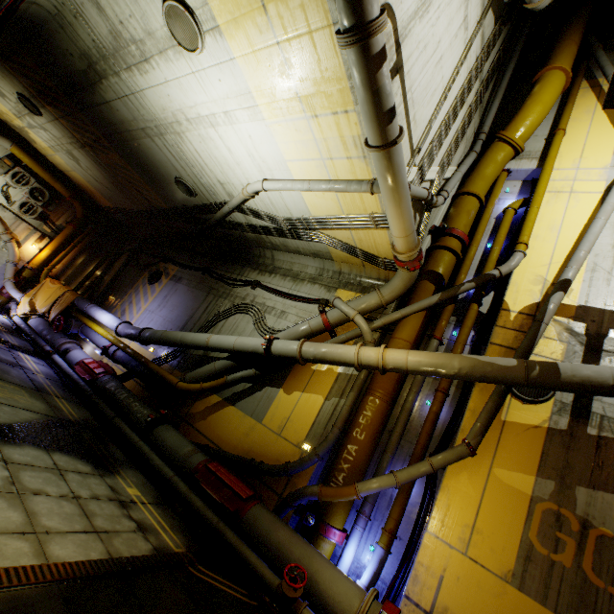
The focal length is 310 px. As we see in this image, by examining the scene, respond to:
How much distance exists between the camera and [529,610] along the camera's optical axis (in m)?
4.64

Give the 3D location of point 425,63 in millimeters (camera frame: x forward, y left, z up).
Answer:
(6289, -2427, 4982)

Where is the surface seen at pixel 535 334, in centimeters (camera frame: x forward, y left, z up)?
(624, -465, -56)

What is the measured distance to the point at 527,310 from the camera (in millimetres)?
7012

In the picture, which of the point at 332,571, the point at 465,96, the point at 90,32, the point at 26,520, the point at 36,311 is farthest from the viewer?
the point at 36,311

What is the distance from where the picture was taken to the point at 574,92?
9.62 metres

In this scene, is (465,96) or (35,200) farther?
(35,200)

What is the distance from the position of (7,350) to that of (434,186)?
13.1 meters

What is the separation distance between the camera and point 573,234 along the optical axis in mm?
7562

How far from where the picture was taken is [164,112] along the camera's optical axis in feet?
25.5

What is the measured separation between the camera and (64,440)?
19.1 feet

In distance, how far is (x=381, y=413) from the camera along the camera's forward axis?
6863mm

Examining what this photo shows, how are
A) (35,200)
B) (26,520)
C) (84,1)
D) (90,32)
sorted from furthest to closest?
(35,200), (90,32), (84,1), (26,520)

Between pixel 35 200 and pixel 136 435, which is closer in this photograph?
pixel 136 435

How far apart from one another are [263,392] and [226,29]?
7813 mm

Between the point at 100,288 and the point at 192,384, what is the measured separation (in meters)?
10.8

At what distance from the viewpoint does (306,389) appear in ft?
26.6

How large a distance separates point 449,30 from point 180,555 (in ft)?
36.8

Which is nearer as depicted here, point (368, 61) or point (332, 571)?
point (368, 61)

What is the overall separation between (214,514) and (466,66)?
39.9 feet

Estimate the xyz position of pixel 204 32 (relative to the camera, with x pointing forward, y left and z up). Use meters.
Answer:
(5.37, 1.79, 4.81)

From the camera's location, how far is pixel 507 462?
5.68 meters

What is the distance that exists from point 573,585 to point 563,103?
13004mm
